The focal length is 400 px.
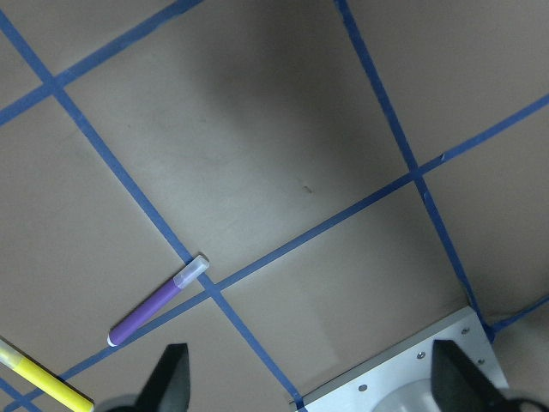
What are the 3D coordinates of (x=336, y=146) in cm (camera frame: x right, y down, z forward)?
(5.7, -5.8, 37.6)

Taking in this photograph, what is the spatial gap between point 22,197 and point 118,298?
0.129 meters

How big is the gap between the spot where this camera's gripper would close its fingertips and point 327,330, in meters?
0.307

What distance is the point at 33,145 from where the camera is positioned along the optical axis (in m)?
0.336

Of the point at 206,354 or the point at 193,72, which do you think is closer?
the point at 193,72

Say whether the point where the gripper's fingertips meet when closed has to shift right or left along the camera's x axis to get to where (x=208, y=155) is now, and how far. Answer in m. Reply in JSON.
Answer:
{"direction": "left", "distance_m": 0.075}

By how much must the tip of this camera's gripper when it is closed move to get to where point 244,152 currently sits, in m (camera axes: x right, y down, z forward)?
(-0.042, -0.108, 0.205)

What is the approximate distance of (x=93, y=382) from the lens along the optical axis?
43.0 cm

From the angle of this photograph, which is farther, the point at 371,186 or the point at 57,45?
the point at 371,186

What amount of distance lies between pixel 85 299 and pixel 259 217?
7.52 inches

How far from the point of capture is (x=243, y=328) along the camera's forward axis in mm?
435

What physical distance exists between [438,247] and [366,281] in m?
0.087

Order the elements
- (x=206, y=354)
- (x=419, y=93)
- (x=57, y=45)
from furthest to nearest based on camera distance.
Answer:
(x=206, y=354) → (x=419, y=93) → (x=57, y=45)

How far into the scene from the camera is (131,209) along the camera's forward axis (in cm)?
36.9

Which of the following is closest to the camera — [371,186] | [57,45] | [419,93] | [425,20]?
[57,45]

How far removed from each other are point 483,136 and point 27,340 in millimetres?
501

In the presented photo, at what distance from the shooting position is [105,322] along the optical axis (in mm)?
407

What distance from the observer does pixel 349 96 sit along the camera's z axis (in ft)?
1.184

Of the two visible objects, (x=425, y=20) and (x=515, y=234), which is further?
(x=515, y=234)

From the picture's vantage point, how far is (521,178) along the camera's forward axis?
42.0 cm

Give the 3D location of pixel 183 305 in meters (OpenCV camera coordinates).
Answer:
(-0.097, 0.101, 0.414)

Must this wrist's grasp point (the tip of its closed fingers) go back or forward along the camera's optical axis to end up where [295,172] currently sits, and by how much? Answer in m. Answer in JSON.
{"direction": "forward", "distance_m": 0.219}

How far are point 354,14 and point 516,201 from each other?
0.872 ft

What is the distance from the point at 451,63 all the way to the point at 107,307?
40.7 centimetres

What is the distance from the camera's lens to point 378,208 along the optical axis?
40.7 cm

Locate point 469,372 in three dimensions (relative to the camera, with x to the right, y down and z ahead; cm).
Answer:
(5.8, 5.0, 12.0)

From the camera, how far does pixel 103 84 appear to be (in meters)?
0.327
